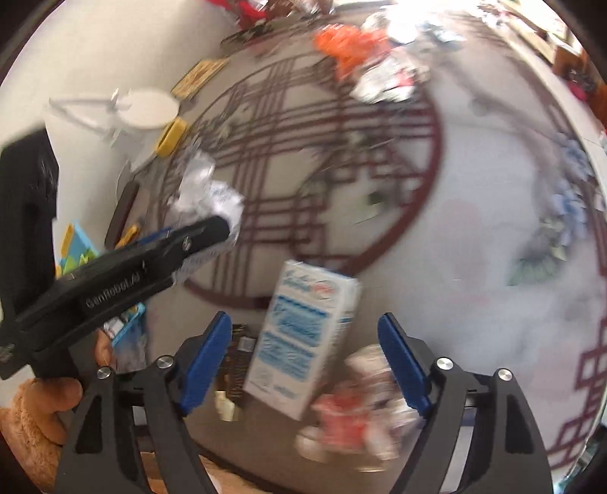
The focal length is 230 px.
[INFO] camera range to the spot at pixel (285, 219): 0.229 m
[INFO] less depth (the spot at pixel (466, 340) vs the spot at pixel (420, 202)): the spot at pixel (466, 340)
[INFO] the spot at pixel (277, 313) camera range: 0.169 m
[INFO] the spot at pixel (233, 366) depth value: 0.183 m
